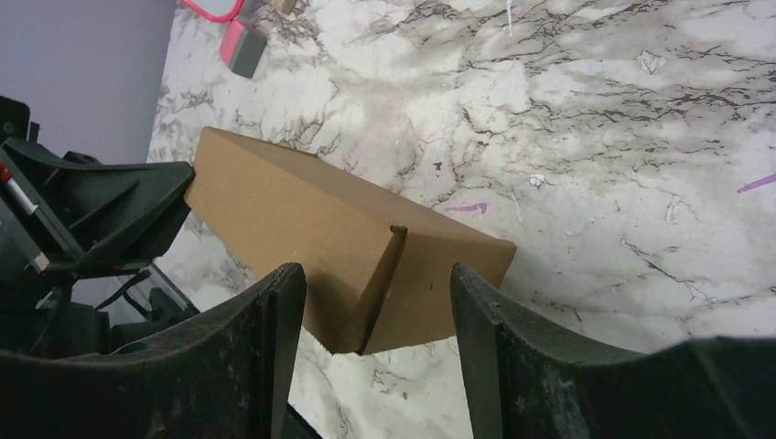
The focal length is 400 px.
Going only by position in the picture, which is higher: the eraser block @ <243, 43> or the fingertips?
The eraser block @ <243, 43>
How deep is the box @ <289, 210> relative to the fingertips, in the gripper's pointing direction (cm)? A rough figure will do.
3cm
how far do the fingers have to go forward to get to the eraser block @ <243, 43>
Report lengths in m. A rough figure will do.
0.29m
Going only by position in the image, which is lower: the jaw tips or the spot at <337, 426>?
The spot at <337, 426>
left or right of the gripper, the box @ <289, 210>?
Left
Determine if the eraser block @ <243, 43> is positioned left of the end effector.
Yes
